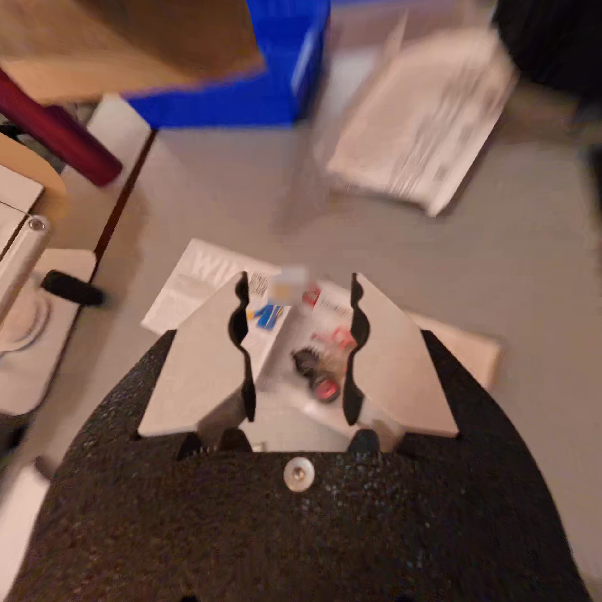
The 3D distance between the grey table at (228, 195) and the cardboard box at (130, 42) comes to 8.4 inches.
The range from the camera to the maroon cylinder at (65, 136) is 13.7 inches.
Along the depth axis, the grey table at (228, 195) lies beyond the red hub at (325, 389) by 4.4 inches.
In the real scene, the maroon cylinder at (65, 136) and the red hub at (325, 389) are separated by 18.8 inches, point to point.
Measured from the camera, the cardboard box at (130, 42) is 5.5 inches away.
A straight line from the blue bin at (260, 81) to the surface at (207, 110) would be 4.3 inches long.
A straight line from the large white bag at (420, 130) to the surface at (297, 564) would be 13.7 inches long.
